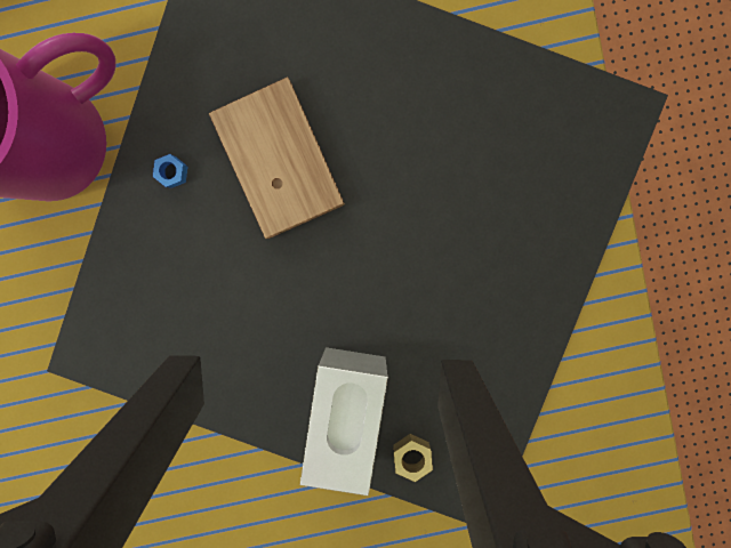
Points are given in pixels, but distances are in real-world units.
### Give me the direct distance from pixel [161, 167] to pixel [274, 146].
About 81 millimeters.

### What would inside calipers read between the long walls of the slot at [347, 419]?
About 22 millimeters.

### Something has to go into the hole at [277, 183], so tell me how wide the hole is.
About 8 millimeters.

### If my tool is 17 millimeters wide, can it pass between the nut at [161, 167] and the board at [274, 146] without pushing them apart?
Yes.

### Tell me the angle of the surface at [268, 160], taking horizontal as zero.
About 0°.

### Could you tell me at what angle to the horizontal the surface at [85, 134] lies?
About 89°.

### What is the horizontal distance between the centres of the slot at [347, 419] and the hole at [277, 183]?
About 156 millimeters.

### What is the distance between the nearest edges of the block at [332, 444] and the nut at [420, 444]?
About 16 millimeters.

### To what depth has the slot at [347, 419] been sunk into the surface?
About 8 millimeters.

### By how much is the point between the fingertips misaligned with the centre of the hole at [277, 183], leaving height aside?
About 87 millimeters.

